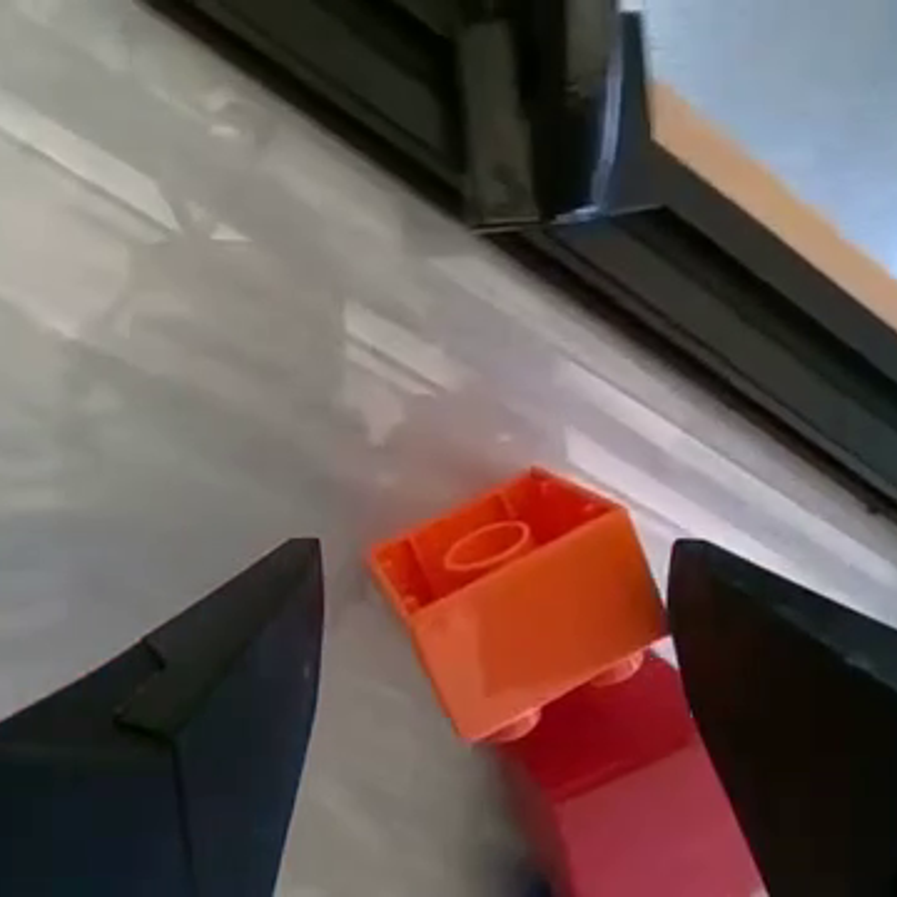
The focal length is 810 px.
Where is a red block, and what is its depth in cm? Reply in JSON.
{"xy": [629, 823], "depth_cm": 11.0}
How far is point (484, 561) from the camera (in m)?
0.105
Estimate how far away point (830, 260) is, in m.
0.128
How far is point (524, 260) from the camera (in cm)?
12.7
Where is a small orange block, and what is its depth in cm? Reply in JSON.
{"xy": [519, 584], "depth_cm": 10.1}
